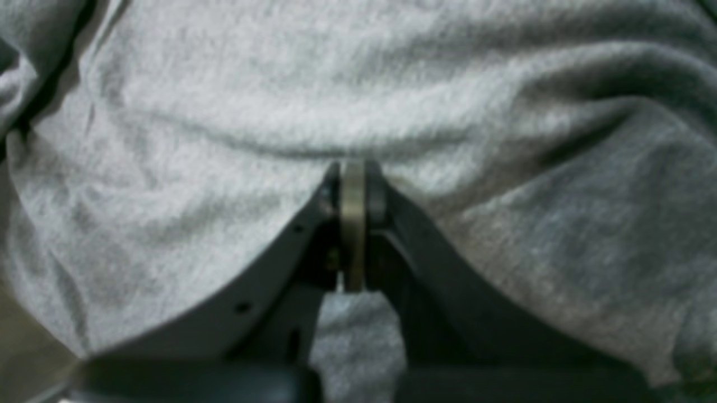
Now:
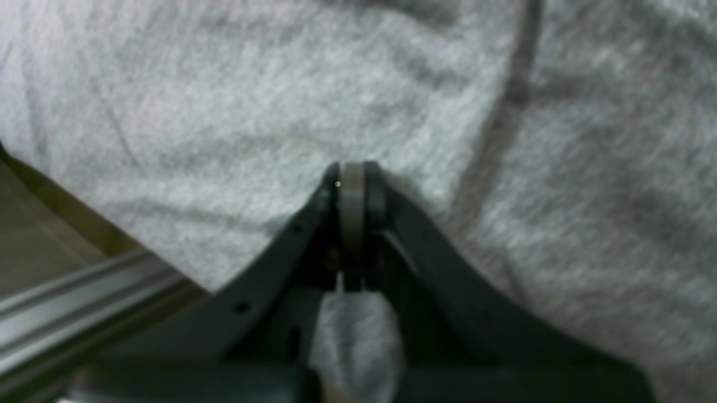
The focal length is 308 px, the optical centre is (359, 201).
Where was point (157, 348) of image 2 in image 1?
on the gripper
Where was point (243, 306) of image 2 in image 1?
on the gripper
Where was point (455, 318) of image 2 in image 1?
on the gripper
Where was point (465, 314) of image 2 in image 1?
on the gripper
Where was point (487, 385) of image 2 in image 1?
on the gripper
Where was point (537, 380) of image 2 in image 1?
on the gripper
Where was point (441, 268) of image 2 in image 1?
on the gripper
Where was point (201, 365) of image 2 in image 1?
on the gripper
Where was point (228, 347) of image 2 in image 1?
on the gripper
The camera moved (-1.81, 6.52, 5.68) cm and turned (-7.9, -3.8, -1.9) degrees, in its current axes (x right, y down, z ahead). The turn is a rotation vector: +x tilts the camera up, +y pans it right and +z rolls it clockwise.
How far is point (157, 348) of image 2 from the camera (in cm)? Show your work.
In image 1: it moves with the camera, so can't triangulate
Depth by eye ≈ 4.8 cm
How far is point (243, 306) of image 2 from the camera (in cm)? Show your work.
In image 1: it moves with the camera, so can't triangulate
Depth by eye ≈ 6.0 cm
